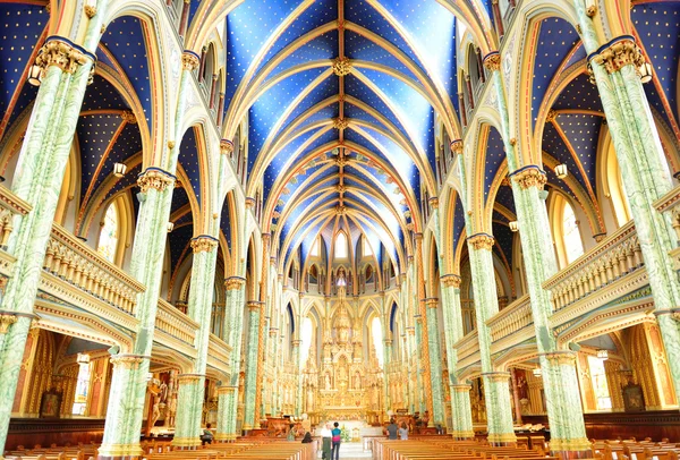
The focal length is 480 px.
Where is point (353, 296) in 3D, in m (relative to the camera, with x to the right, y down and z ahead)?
(1.15, 5.86, 42.34)

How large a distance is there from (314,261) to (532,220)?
103ft

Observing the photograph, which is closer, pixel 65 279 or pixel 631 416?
pixel 65 279

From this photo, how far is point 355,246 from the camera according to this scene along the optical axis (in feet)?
142

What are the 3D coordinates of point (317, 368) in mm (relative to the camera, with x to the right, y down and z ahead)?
(-1849, 11614, 40062)

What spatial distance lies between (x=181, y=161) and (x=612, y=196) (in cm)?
1574

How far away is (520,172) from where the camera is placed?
1269cm

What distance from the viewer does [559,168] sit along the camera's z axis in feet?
47.1

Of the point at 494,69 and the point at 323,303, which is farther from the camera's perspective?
the point at 323,303

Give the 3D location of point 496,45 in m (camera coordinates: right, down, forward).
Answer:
(4.80, -5.63, 14.63)

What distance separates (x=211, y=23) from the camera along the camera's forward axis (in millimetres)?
15383

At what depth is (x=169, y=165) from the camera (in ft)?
42.8

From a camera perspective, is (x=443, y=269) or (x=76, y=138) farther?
(x=443, y=269)

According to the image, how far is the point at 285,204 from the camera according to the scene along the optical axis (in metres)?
31.4

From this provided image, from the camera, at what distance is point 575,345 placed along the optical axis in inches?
432

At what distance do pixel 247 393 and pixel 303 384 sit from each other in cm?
1579

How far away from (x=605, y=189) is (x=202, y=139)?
14459 millimetres

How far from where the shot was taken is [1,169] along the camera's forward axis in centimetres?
1427

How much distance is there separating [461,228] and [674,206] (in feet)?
51.6

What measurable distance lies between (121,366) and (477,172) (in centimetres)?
1308

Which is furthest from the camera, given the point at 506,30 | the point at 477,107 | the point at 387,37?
the point at 387,37

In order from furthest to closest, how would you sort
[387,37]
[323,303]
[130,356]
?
[323,303], [387,37], [130,356]

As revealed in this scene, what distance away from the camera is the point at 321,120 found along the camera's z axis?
26672 mm
